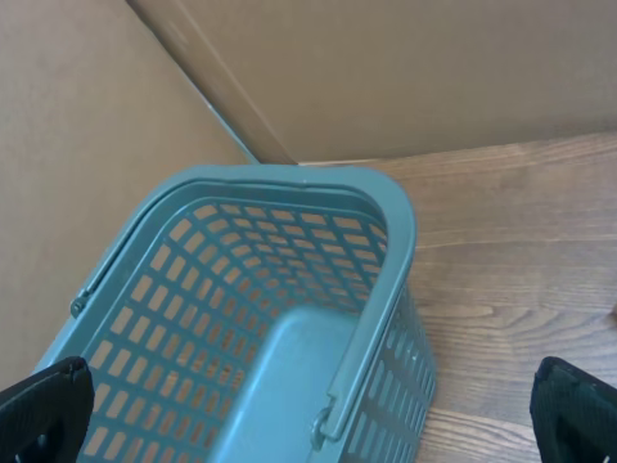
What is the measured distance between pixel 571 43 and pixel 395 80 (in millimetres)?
216

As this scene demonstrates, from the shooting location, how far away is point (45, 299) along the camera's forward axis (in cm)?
53.7

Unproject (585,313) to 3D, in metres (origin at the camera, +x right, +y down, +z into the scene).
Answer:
(0.289, 0.085, 0.436)

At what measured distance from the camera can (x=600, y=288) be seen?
442 mm

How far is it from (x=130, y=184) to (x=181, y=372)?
0.324 meters

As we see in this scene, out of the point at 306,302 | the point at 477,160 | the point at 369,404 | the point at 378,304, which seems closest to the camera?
the point at 378,304

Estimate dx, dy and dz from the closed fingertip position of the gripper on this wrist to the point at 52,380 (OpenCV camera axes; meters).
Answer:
(-0.048, -0.005, -0.014)

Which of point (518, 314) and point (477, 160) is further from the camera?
point (477, 160)

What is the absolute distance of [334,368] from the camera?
51.2 centimetres

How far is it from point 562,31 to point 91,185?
0.632 m

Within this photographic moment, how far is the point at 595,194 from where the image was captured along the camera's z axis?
500mm

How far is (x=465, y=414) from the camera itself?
0.435 meters

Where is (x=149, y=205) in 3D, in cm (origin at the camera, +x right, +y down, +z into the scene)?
(-16.7, -2.8, 43.6)

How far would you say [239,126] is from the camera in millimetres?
821

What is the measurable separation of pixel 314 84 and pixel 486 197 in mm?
312

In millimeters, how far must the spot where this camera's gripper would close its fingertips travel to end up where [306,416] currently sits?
442

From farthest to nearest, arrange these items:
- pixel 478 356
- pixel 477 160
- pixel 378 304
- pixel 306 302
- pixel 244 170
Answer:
pixel 477 160, pixel 306 302, pixel 478 356, pixel 244 170, pixel 378 304

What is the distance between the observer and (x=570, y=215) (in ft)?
1.645

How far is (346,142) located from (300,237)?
1.266 ft

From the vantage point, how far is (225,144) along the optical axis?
2.739ft

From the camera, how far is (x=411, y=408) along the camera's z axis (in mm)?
364

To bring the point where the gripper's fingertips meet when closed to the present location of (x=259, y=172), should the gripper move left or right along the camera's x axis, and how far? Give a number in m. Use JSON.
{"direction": "left", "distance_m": 0.042}

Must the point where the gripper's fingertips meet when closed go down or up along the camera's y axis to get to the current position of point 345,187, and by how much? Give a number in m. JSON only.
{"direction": "up", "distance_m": 0.066}

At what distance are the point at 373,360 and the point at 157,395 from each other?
31.4 centimetres

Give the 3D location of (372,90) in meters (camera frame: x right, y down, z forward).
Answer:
(0.096, -0.212, 0.631)

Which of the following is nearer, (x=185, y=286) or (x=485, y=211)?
(x=185, y=286)
